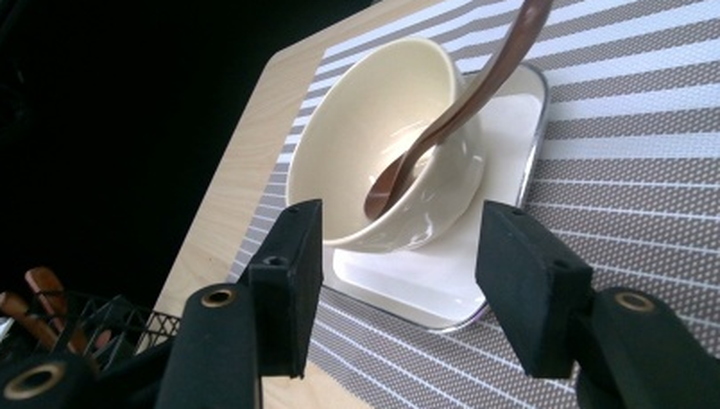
white square plate visible: True
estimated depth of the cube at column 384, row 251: No cube in view
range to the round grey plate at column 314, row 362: Not in the image
point column 541, row 330-the cream bowl closer to camera: Point column 541, row 330
striped placemat position in the image: column 631, row 147
